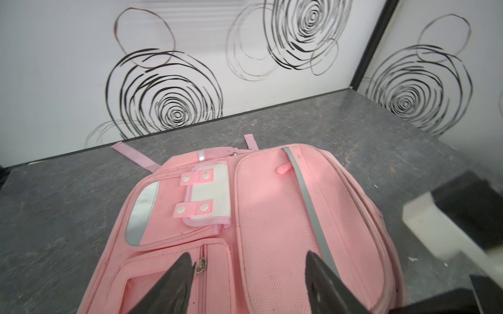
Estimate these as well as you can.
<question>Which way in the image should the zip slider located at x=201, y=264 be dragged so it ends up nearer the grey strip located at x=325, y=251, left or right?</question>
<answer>Right</answer>
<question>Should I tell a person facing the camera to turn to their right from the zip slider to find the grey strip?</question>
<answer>No</answer>
